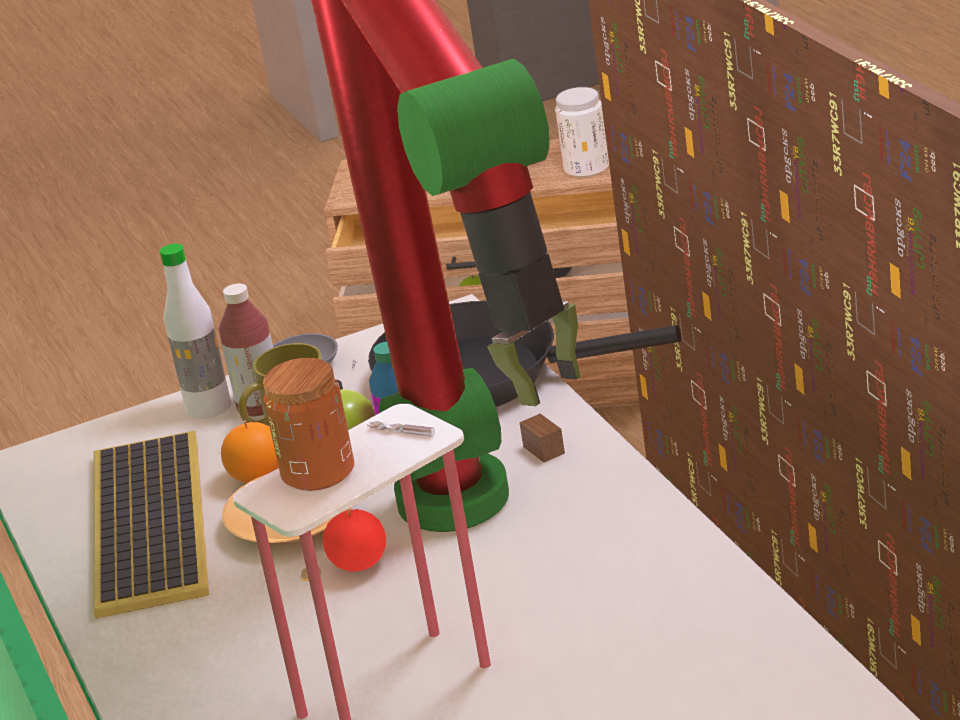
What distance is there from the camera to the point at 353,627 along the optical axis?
7.990ft

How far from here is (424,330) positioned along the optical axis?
2487mm

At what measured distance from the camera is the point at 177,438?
2.814 m

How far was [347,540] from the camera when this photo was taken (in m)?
2.489

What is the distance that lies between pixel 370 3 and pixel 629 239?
39.30 inches

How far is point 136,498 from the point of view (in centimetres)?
270.2

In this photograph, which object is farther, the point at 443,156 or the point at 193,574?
the point at 193,574

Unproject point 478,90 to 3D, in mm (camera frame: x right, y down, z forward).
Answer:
(-1, -246, 2047)

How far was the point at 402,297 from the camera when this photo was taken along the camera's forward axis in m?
2.470

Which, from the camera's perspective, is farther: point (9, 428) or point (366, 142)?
point (9, 428)

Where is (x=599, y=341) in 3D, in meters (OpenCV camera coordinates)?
(0.149, -0.023, 2.796)

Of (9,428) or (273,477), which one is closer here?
(273,477)

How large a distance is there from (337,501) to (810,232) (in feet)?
2.430

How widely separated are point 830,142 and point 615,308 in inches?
56.40

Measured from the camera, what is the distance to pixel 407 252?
2450 mm

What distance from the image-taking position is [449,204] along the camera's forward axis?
13.071 feet

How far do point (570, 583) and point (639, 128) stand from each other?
757 millimetres

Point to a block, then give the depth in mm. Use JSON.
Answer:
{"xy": [542, 437], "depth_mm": 2657}
